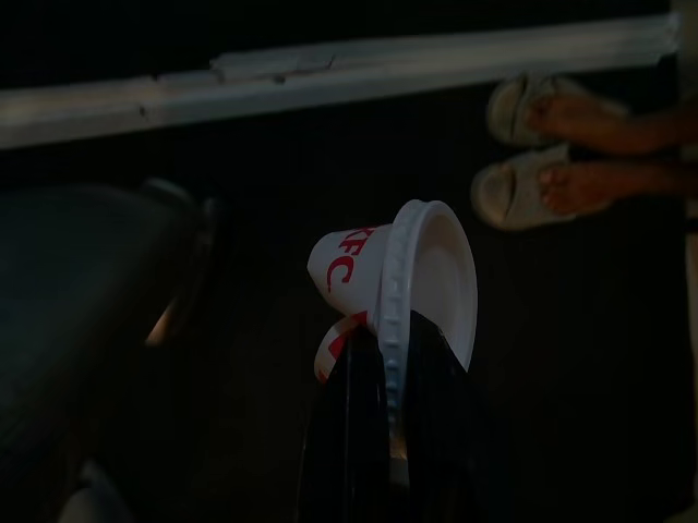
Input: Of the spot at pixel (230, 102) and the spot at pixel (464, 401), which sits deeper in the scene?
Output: the spot at pixel (230, 102)
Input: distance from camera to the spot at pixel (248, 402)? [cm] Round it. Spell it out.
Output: forty-six centimetres
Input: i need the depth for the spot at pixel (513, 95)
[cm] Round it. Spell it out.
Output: forty-nine centimetres
